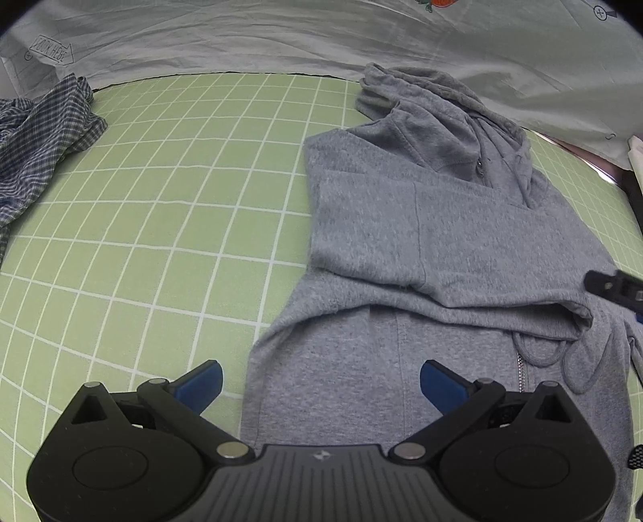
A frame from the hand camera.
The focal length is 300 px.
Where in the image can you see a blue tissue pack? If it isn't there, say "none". none
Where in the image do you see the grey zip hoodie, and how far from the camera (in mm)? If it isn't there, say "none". (442, 249), 211 millimetres
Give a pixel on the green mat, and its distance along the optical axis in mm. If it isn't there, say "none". (160, 225), 214 millimetres
